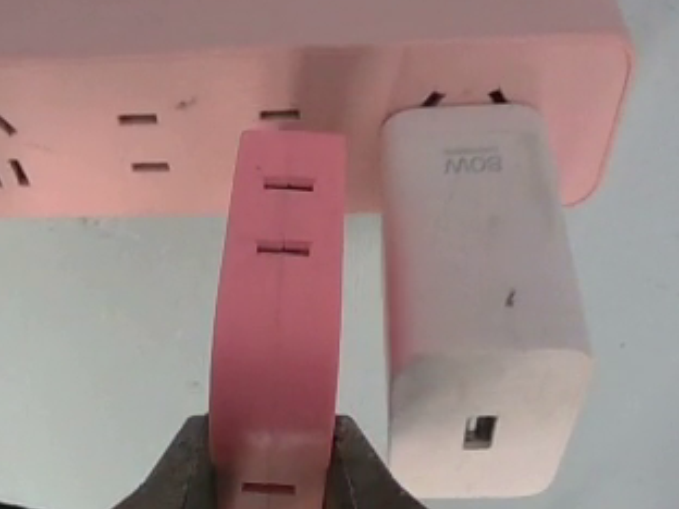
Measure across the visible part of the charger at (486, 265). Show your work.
Real span ≈ 7.2 cm
Opposite edges: (483, 105), (491, 495)
Span in pixels = √((491 - 483)² + (495 - 105)²) = 390 px
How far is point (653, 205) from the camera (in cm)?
20.7
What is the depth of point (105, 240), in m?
0.228
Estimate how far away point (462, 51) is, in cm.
15.4
